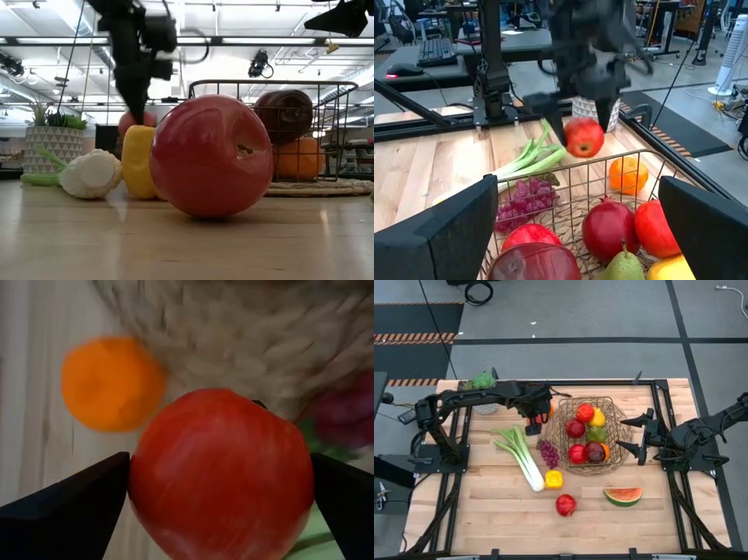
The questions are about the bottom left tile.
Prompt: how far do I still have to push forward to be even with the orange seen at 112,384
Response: roughly 6.4 centimetres

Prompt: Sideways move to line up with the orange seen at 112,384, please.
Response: 6.7 centimetres to the left

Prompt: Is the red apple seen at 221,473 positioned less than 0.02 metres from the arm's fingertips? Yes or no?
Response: no

